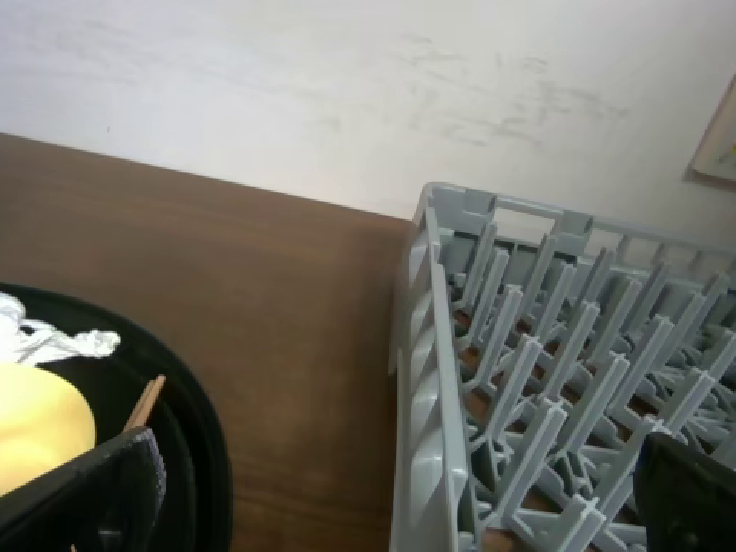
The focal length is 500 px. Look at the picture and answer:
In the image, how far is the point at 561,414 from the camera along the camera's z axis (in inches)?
8.85

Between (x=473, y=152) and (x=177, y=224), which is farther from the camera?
(x=473, y=152)

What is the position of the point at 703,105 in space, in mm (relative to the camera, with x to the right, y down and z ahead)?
(370, -189, 523)

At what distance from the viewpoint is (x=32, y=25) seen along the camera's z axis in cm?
55.3

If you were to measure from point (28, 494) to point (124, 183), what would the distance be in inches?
22.03

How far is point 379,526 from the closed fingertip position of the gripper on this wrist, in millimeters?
197

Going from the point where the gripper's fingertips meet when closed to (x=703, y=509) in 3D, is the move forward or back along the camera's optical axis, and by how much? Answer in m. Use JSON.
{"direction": "back", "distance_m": 0.023}

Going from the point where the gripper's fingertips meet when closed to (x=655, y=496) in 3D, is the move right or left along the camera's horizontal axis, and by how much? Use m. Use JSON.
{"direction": "right", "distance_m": 0.046}

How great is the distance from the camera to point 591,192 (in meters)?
0.585

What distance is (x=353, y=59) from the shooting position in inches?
21.18

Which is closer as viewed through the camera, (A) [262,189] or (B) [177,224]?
(B) [177,224]

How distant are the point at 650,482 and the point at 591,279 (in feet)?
1.411

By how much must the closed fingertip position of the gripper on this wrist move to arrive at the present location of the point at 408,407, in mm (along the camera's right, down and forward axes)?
(17, 34, 166)

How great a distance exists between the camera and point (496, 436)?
30.5 centimetres

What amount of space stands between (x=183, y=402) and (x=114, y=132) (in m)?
0.438

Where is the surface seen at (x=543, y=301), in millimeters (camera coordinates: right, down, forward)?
(171, 24, 475)

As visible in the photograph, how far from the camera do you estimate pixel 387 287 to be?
47.8 cm

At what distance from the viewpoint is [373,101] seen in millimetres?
558

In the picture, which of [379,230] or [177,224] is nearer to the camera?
[177,224]

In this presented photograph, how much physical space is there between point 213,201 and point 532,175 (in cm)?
37.1

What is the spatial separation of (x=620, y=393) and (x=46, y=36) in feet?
2.198

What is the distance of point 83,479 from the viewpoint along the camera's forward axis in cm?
7.5

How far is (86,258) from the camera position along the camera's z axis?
43.2 cm

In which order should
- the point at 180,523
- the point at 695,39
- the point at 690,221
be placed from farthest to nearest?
the point at 690,221, the point at 695,39, the point at 180,523

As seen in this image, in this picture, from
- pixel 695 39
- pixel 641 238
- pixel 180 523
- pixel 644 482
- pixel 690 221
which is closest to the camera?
pixel 644 482

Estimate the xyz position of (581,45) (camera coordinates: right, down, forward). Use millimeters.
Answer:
(226, -243, 508)

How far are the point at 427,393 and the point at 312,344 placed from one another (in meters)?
0.169
